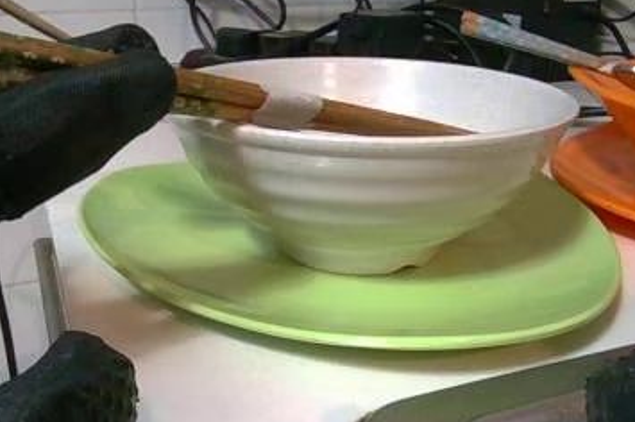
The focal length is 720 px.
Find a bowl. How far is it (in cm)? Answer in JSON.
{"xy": [347, 202], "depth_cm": 23.2}
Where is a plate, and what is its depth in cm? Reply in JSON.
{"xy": [533, 274], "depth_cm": 27.0}
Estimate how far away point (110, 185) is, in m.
0.335
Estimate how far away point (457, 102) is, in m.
0.324
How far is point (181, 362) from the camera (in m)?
0.228
